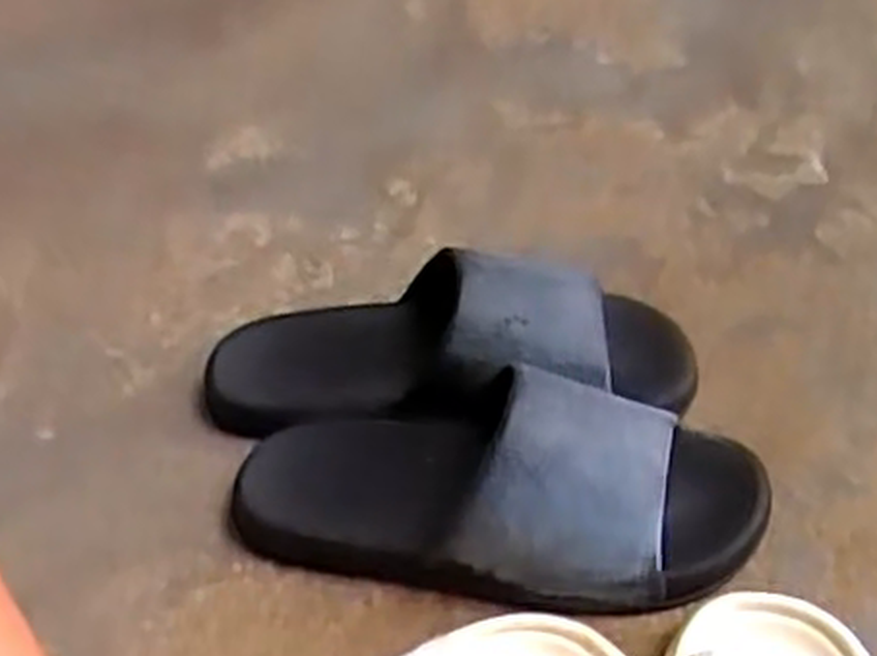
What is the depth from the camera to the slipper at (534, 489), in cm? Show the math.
Opposite edges: (265, 438), (766, 529)
Actual span parallel to the image plane ≈ 25.0 cm
Span in pixels = sqrt((766 - 265)^2 + (529 - 438)^2) = 509 px
Focal length ≈ 1240 px
Distance from the camera = focal length * actual span / span in pixels = 1240 * 25.0 / 509 = 60.9 cm
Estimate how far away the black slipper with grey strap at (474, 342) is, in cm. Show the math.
Opposite edges: (205, 370), (689, 342)
Actual span parallel to the image plane ≈ 26.5 cm
Span in pixels = sqrt((689 - 205)^2 + (370 - 342)^2) = 485 px
Distance from the camera = focal length * actual span / span in pixels = 1240 * 26.5 / 485 = 67.8 cm
